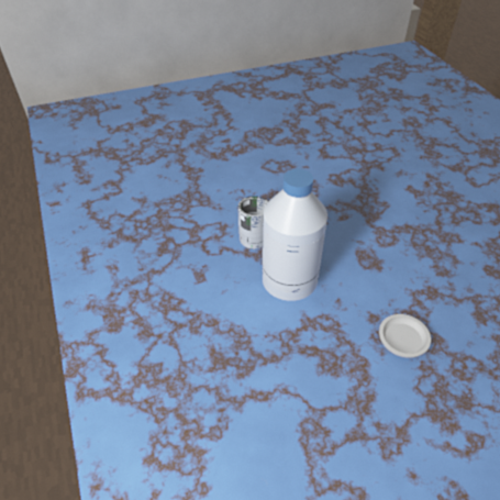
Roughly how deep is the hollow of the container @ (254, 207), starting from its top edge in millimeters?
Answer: 54 mm
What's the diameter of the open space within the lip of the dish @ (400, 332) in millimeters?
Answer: 48 mm
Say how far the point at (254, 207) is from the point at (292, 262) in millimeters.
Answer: 132 mm
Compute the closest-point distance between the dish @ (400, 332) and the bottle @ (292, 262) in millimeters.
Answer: 89 mm
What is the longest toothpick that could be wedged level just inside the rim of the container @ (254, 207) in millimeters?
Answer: 35 mm
